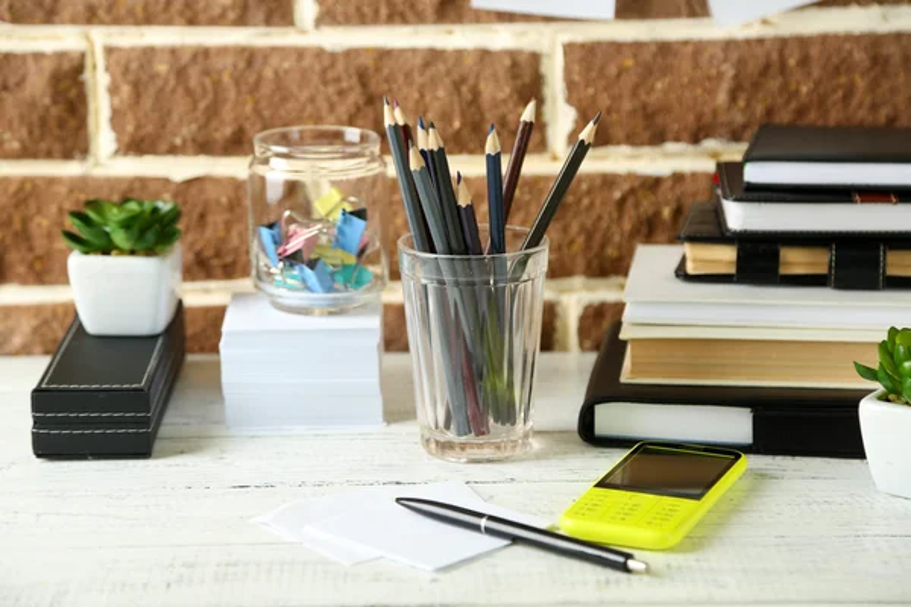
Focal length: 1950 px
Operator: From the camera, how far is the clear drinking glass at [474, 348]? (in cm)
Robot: 105cm
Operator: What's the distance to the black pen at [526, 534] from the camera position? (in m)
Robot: 0.95m
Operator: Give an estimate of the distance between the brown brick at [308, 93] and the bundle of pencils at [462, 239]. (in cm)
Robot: 24cm
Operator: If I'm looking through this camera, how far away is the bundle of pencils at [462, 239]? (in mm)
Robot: 1043mm
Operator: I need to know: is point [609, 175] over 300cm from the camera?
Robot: no
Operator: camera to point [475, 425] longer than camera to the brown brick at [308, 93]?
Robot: no
